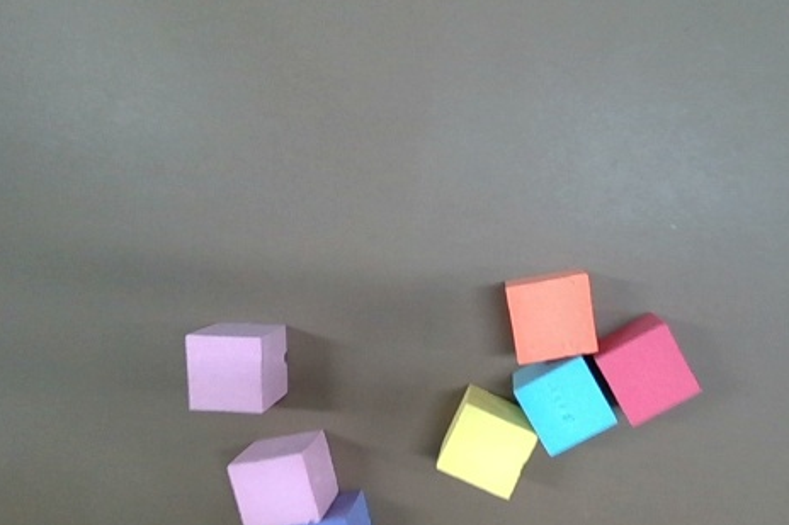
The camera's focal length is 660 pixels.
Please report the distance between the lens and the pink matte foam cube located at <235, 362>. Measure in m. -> 0.500 m
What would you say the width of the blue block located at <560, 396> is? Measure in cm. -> 5.8 cm
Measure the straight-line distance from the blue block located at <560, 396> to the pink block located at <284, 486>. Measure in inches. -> 9.0 in
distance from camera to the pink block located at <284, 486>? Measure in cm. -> 51.8 cm
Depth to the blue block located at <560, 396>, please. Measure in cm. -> 49.9 cm
